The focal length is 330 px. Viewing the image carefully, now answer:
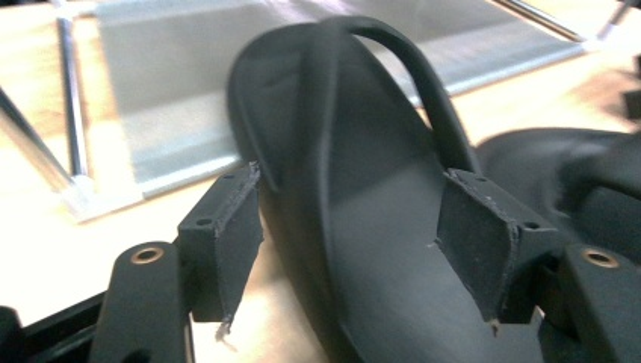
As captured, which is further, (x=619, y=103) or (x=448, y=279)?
(x=619, y=103)

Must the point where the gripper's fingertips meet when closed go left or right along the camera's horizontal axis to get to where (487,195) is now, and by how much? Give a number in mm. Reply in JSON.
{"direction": "right", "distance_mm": 33}

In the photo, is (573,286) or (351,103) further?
(351,103)

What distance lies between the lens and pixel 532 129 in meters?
0.218

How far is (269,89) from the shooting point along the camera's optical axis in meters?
0.234

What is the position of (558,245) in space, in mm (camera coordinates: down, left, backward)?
(14, -50, -69)

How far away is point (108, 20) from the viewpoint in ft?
1.046

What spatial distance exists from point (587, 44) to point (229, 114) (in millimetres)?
372

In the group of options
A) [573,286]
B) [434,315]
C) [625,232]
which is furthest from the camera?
[625,232]

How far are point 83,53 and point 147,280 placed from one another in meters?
0.310

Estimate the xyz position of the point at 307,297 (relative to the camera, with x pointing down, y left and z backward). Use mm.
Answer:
(52, 6, -148)

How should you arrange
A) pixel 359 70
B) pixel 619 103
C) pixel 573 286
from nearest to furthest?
1. pixel 573 286
2. pixel 359 70
3. pixel 619 103

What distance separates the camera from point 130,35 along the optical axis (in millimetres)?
303

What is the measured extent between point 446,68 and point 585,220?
172 millimetres

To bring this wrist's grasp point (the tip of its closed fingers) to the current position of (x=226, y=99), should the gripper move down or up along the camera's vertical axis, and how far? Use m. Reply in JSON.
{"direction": "up", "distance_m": 0.069}

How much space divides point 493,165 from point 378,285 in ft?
0.355

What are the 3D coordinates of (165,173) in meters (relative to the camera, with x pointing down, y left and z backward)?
(-0.005, 0.093, -0.196)

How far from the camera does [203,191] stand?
0.196 metres

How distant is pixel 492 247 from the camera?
7.7 cm

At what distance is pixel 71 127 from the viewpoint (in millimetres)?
218

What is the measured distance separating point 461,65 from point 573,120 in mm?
101

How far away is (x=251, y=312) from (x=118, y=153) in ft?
0.457

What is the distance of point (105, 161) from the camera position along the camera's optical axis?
0.680 ft

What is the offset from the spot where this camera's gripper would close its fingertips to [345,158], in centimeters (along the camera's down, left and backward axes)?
(-2.2, -0.5, -8.2)

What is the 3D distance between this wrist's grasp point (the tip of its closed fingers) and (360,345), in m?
0.053

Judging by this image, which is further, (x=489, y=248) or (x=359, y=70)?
(x=359, y=70)

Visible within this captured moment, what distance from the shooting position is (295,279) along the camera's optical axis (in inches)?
6.10
